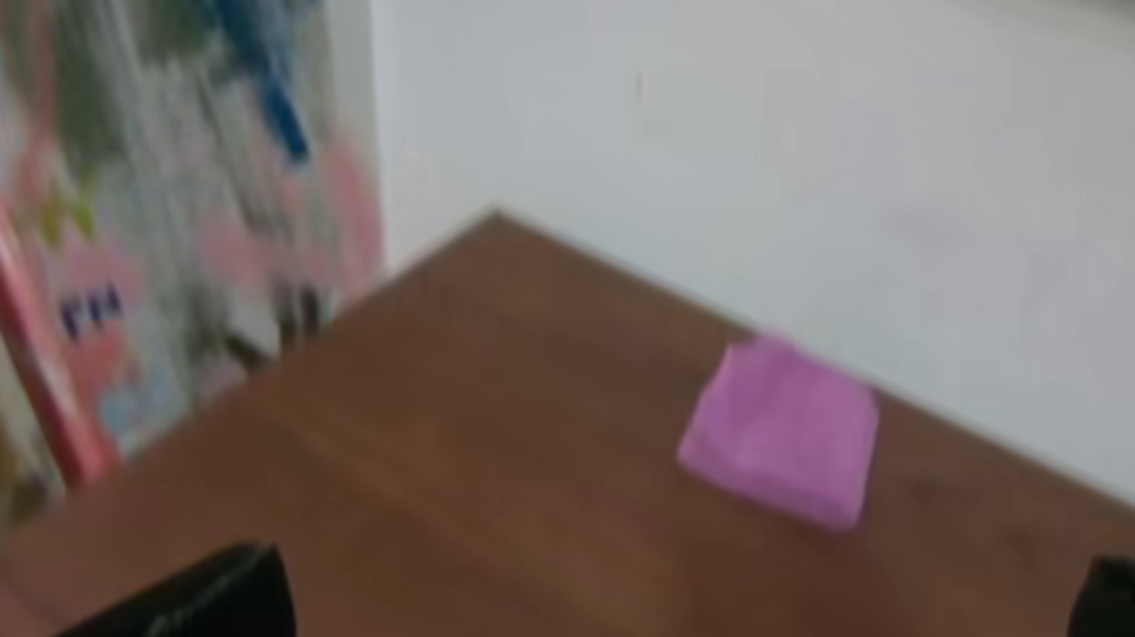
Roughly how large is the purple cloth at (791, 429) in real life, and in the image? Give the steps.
True size: about 14.8 cm
Endpoints: (703, 394), (869, 461)
Size in the image = sqrt((869 - 703)^2 + (461 - 394)^2) = 179 px
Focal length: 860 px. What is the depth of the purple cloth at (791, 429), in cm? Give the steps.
Distance = focal length * true size / size in the image = 860 * 14.8 / 179 = 71.1 cm
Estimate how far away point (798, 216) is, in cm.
81.4
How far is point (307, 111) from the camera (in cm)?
95.7
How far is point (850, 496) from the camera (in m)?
0.677
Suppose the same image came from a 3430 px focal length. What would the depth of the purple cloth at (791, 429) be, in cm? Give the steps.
Distance = focal length * true size / size in the image = 3430 * 14.8 / 179 = 283.6 cm
